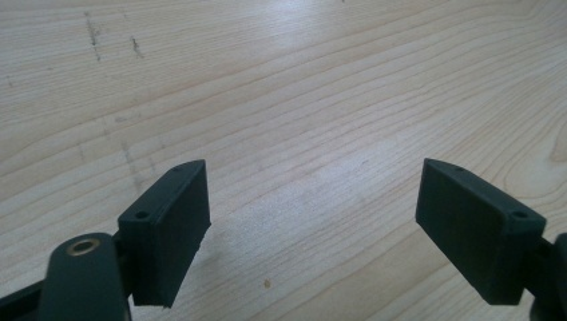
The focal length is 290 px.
**Question:** Roughly how much farther back than pixel (244, 262) is pixel (416, 154)? In millimeters, please.
**Answer:** 35

**Question:** Roughly how much farther back than pixel (337, 211) is pixel (150, 52)? In millimeters, please.
**Answer:** 31

**Question:** Roughly how much farther back than pixel (486, 229) is pixel (51, 123)? In millimeters, please.
**Answer:** 73

